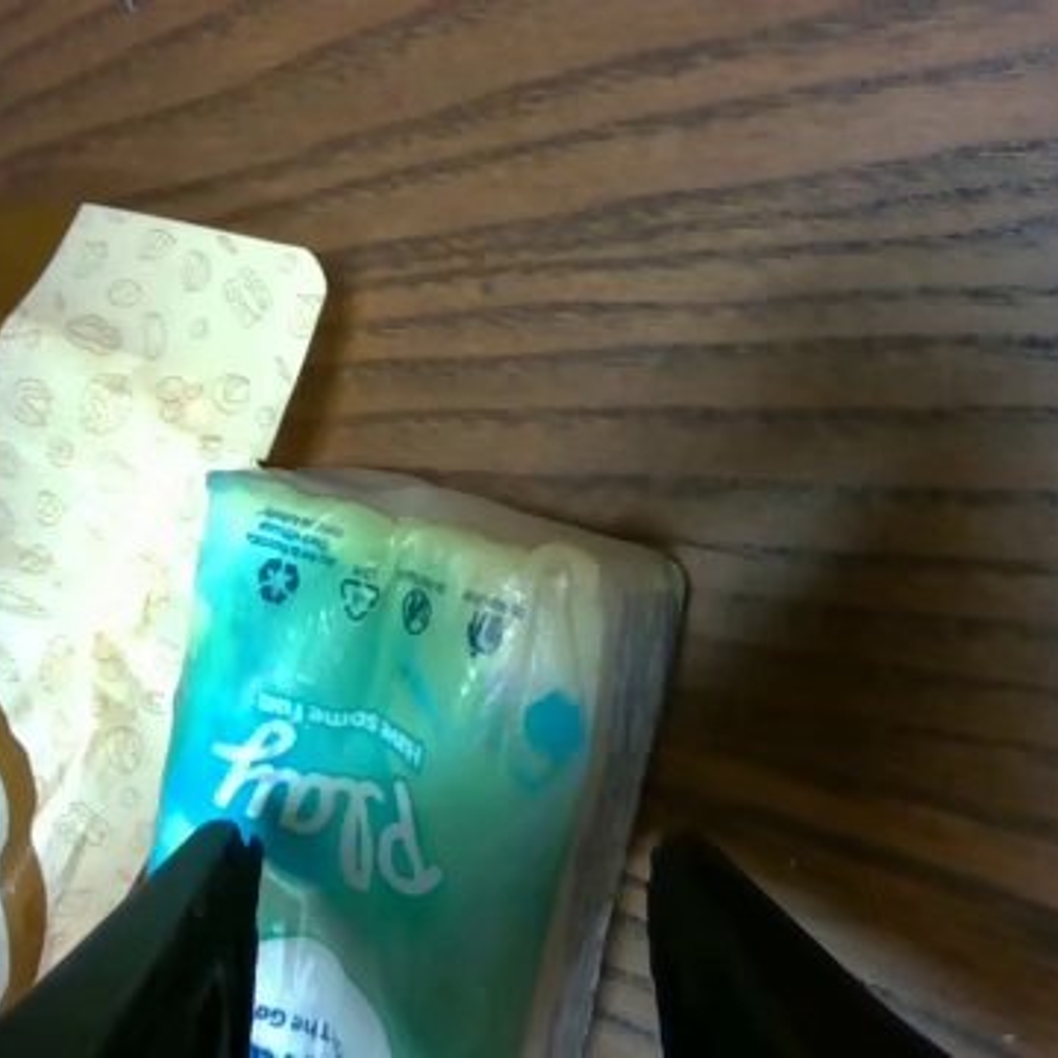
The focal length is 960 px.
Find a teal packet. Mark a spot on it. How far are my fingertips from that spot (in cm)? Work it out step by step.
Where the fingertips would meet: pixel (474, 873), depth ≈ 9.5 cm
Teal packet: pixel (430, 656), depth ≈ 9.4 cm
Ahead = object depth − fingertip depth = 9.4 − 9.5 = -0.1 cm
Right of the fingertips ≈ -0.4 cm
Down from the fingertips ≈ -2.2 cm
Straight-line distance = √(ahead² + right² + down²) = √((-0.1)² + (-0.4)² + (-2.2)²) = 2.2 cm
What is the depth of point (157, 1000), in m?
0.067
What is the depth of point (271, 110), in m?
0.136
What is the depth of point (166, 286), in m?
0.128
